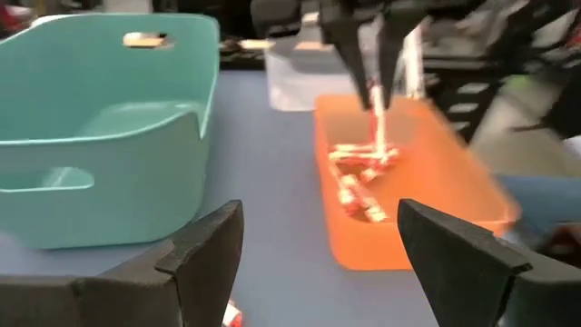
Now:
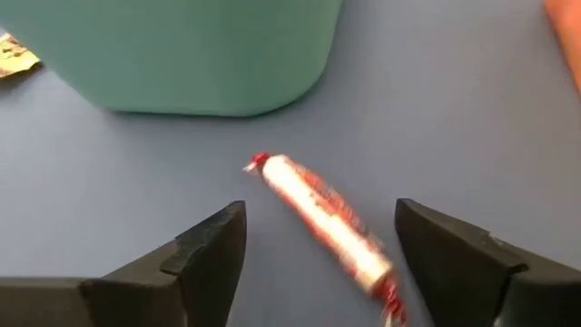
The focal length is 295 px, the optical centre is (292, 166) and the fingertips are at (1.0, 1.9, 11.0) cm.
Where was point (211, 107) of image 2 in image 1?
[119, 237]
